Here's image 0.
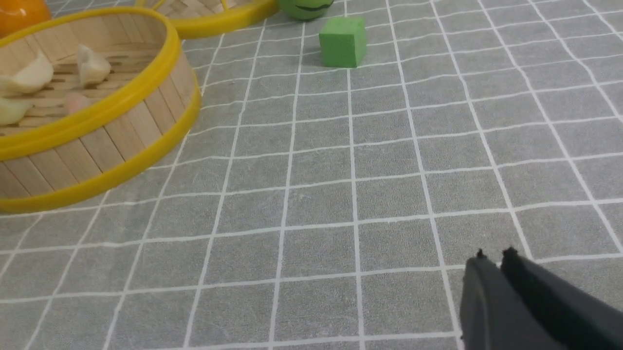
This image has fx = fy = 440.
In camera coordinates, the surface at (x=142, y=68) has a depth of 43.9 centimeters.
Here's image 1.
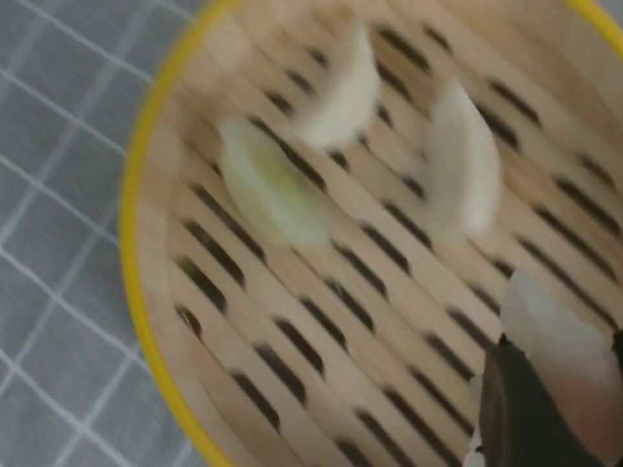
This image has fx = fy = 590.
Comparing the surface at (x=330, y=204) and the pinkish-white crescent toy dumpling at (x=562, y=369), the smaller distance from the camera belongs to the pinkish-white crescent toy dumpling at (x=562, y=369).
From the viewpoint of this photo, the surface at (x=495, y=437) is 8.3 centimeters away.
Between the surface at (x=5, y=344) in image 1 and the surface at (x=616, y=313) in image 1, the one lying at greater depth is the surface at (x=5, y=344) in image 1.
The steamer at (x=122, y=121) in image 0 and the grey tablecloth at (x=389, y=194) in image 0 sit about 20.7 centimeters from each other.
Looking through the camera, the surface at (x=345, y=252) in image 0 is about 27.3 centimeters away.
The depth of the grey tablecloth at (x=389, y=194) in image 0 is 30.2 centimeters.
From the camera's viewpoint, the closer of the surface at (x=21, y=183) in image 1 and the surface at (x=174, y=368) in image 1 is the surface at (x=174, y=368) in image 1.
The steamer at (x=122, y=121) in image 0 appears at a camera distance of 33.5 centimeters.
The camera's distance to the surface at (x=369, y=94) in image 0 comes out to 39.3 centimeters.
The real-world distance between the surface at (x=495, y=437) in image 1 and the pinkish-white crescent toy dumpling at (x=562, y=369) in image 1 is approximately 2.5 centimeters.
